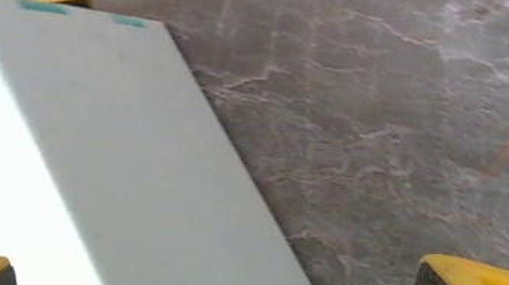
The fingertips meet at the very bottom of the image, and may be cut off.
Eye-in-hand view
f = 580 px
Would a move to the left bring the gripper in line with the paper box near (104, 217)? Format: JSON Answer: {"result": true}
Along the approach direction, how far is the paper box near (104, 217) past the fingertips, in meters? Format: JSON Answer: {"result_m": 0.033}
